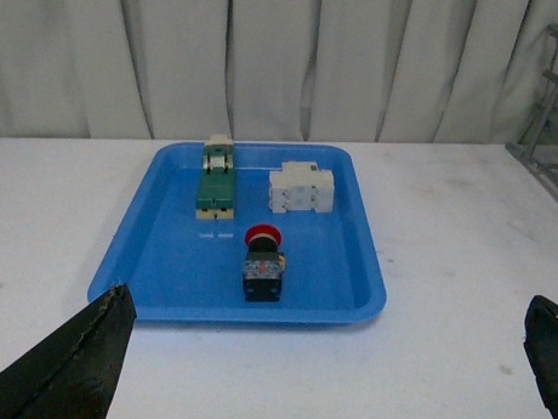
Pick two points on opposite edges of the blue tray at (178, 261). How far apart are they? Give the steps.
Physical size ≈ 26.9 cm
Edges: (116, 230), (370, 235)
Size in pixels = sqrt((370 - 116)^2 + (235 - 230)^2) = 254 px
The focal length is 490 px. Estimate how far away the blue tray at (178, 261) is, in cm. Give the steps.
Distance from the camera = focal length * physical size / size in pixels = 490 * 26.9 / 254 = 51.9 cm
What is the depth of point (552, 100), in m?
0.63
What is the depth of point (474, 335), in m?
0.43
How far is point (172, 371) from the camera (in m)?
0.40
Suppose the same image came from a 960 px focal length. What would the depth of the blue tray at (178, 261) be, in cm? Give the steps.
Distance from the camera = focal length * physical size / size in pixels = 960 * 26.9 / 254 = 101.7 cm
